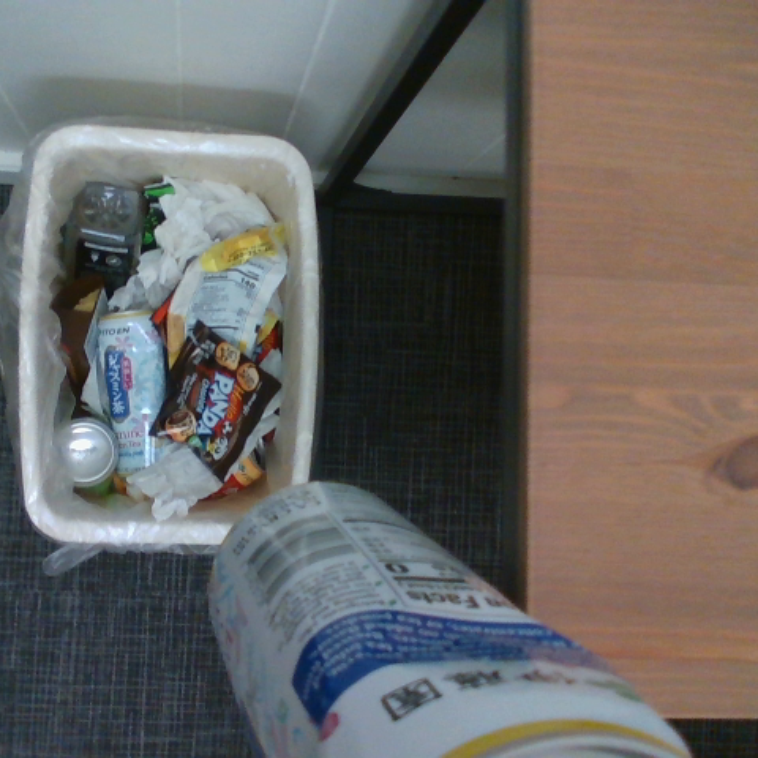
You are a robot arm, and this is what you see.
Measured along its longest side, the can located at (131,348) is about 133 mm.
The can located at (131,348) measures 56 mm across.
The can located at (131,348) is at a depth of 806 mm.
